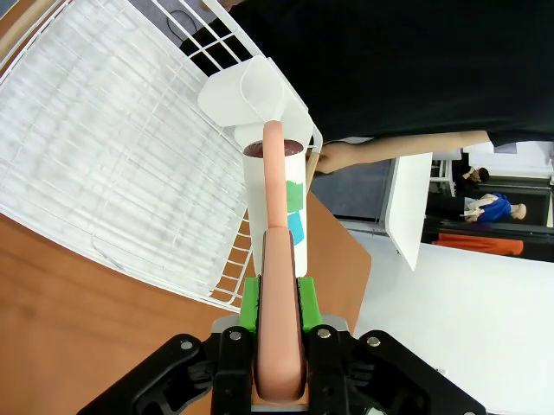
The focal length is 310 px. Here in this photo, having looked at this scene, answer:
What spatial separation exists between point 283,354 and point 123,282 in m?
0.353

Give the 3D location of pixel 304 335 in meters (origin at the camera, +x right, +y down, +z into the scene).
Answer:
(0.010, 0.045, 0.109)

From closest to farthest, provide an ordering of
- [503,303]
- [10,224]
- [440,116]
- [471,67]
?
[10,224] < [471,67] < [440,116] < [503,303]

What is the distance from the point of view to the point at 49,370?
0.938 ft

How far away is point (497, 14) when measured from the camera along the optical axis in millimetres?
337

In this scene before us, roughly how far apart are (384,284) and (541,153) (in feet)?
13.893

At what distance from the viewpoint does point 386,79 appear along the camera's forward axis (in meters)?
0.514

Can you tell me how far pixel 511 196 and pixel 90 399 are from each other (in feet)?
17.195

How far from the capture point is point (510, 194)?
152.35 inches

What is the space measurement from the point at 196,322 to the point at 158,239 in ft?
0.510

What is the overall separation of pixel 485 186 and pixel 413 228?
12.076 ft

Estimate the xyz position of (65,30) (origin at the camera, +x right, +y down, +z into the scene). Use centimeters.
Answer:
(-26.5, -22.8, 28.1)

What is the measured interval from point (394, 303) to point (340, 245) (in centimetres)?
98.6

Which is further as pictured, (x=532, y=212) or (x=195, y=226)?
(x=532, y=212)

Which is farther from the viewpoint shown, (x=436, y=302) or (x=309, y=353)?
(x=436, y=302)

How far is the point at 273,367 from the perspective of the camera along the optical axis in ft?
0.311

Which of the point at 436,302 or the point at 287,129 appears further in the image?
the point at 436,302

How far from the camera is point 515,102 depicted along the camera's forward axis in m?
0.432

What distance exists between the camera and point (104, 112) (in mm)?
346

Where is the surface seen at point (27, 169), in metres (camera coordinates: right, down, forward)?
(-0.282, -0.048, 0.274)

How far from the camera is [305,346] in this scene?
10.6 cm

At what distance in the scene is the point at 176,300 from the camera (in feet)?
1.476

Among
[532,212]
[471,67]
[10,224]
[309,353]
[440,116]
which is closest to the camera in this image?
[309,353]
